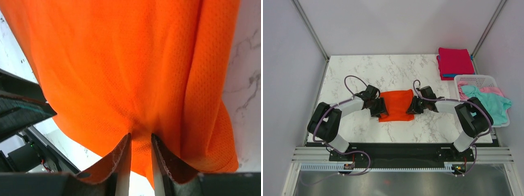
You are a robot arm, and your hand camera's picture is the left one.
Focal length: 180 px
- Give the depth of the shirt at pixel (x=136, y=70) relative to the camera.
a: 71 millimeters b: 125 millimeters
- b: 125 millimeters
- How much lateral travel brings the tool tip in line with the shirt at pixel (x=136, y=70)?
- 3 millimeters left
